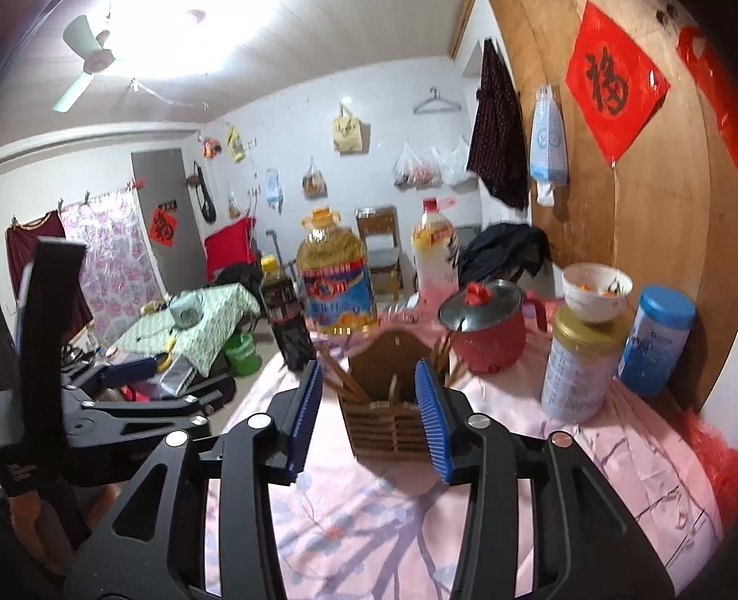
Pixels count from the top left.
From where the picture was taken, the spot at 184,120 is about 1.993 m away.
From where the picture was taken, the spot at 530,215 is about 1.147 m away.
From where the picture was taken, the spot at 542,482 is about 0.061 m away.
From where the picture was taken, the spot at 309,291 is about 0.653 m away.
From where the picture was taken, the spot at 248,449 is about 0.069 m away.
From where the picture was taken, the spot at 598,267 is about 0.340 m away.
